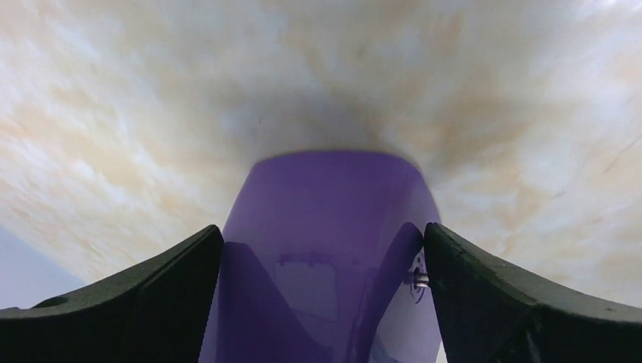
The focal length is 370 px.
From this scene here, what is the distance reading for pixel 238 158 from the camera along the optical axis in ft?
0.600

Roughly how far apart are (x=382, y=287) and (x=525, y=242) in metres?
0.089

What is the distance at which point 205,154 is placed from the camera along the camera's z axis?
18.9 cm

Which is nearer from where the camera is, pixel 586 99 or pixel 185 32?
pixel 586 99

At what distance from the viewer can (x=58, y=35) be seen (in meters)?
0.155

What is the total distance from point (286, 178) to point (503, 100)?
8.4 centimetres

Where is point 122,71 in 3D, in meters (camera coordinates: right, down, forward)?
(-0.086, -0.048, 0.160)

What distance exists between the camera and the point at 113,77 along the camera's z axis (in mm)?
165

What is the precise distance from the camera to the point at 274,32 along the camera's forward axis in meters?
0.124

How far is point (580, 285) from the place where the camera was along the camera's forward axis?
7.03 inches

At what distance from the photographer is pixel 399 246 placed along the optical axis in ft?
0.419

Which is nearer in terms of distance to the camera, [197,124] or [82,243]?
[197,124]

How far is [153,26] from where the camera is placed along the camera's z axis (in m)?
0.137

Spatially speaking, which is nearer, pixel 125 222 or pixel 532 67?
pixel 532 67

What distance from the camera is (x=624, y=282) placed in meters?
0.166

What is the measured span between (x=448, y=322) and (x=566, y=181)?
6.9 cm

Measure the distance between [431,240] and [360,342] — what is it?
49mm

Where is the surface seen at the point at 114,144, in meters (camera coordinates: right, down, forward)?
(-0.117, -0.021, 0.209)

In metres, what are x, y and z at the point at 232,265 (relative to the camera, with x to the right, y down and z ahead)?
(-0.033, 0.031, 0.137)

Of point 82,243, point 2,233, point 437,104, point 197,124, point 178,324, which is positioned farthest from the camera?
point 2,233

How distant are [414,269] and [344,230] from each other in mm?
33

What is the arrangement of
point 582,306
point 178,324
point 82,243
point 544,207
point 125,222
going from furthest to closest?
1. point 82,243
2. point 125,222
3. point 544,207
4. point 178,324
5. point 582,306

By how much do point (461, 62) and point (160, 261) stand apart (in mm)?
104
